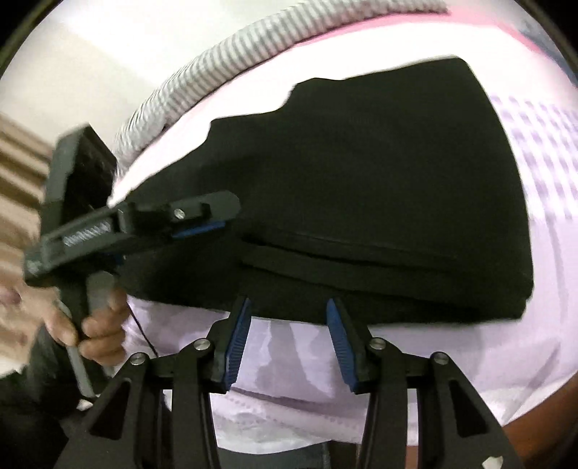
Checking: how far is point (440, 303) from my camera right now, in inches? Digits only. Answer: 3.9
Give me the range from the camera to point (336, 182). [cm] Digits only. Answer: 15.3
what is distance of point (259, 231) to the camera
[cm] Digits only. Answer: 17.3
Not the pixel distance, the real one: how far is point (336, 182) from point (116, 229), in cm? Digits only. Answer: 14.5
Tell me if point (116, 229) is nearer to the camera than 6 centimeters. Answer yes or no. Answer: No
